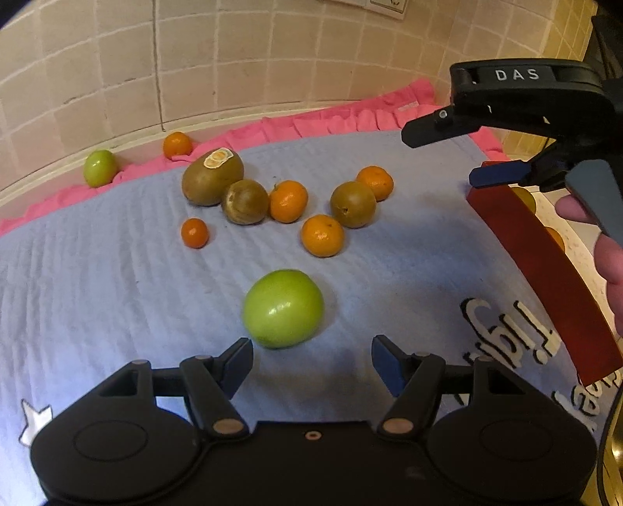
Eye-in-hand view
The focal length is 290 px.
From the camera's point of view, which is nearer: the spot at pixel (483, 192) or the spot at pixel (152, 329)?
[A] the spot at pixel (152, 329)
[B] the spot at pixel (483, 192)
Answer:
A
depth from camera for the spot at pixel (84, 287)
[A] 10.0 cm
[B] 5.3 cm
[C] 19.0 cm
[D] 36.0 cm
Answer:
C
How far is the spot at pixel (483, 192) from the spot at pixel (308, 62)?
[A] 18.9 cm
[B] 30.7 cm
Answer:
B
Can you tell how far the spot at pixel (104, 266) is from the camera?
[A] 20.6 cm
[B] 12.7 cm
Answer:
A
Report the depth difference of the spot at pixel (308, 62) with respect to the spot at pixel (476, 307).
[A] 5.7 cm
[B] 10.6 cm
[C] 36.5 cm
[D] 19.7 cm
Answer:
B
What is the distance between the camera and the spot at pixel (349, 252)?
[A] 12.9 cm
[B] 50.9 cm
[C] 100.9 cm
[D] 25.7 cm
Answer:
D
